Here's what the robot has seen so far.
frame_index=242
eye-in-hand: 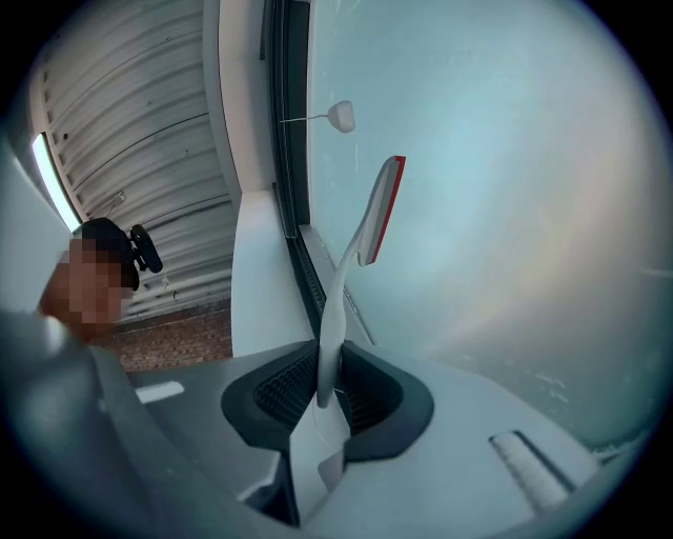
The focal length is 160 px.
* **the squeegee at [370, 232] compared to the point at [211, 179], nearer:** squeegee at [370, 232]
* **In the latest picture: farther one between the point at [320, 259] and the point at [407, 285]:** point at [320, 259]
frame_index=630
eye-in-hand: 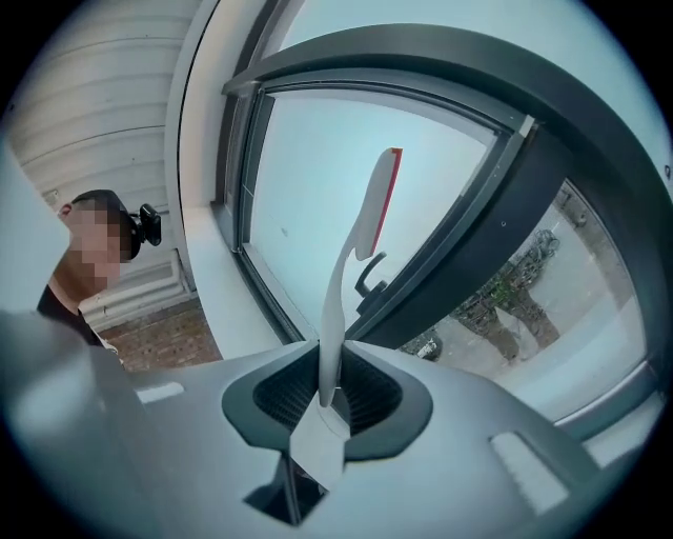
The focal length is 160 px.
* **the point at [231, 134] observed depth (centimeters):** 79.9
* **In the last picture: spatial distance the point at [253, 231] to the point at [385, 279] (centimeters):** 75.6
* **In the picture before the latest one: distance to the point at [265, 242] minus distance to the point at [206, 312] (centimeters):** -76.6
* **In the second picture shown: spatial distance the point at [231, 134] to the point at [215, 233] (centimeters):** 71.1
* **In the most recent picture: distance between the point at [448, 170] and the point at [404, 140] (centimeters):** 10.3
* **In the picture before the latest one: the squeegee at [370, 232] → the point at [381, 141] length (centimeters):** 13.2
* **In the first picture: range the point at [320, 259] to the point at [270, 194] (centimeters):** 80.8
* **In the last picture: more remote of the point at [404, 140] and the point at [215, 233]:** point at [215, 233]
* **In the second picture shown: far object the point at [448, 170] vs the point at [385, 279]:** point at [385, 279]
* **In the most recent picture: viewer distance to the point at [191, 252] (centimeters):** 73.4
